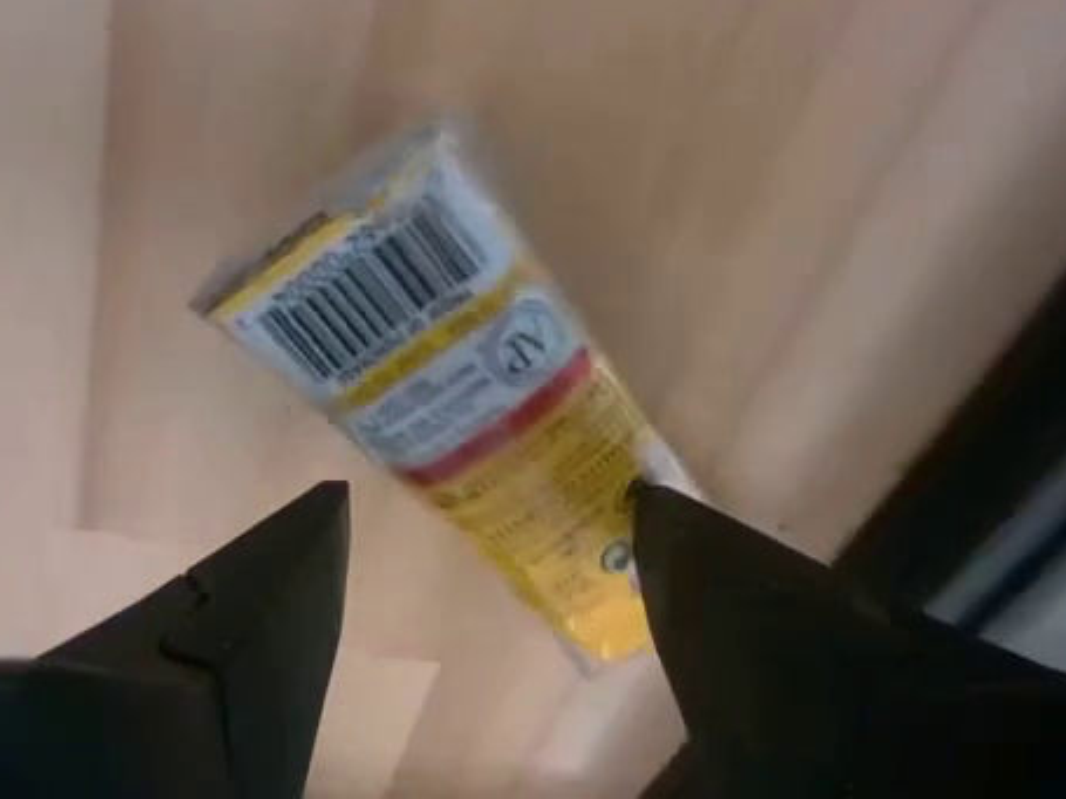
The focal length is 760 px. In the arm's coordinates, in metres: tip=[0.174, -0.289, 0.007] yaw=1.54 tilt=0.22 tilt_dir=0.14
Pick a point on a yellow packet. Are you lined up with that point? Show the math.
Yellow packet: at (446, 390)
Spot straight below the gripper: (509, 512)
Offset right in the image ≈ -0.010 m
Offset up in the image ≈ 0.025 m
Image right, in the arm's axes = (cos(yaw), sin(yaw)) = (cos(1.54), sin(1.54)) = (0.031, 1.000)
Image up, in the arm's axes = (-sin(yaw), cos(yaw)) = (-1.000, 0.031)
Move = offset right × image right + offset up × image up = -0.010 × (0.031, 1.000) + 0.025 × (-1.000, 0.031) = (-0.025, -0.009) m
New position = tip + move = (0.174, -0.289) + (-0.025, -0.009) = (0.149, -0.298) m
Distance to move = √((-0.025)² + (-0.009)²) = 0.027 m
Lined up (within 0.02 m)? 0.027 ≥ 0.02, so no
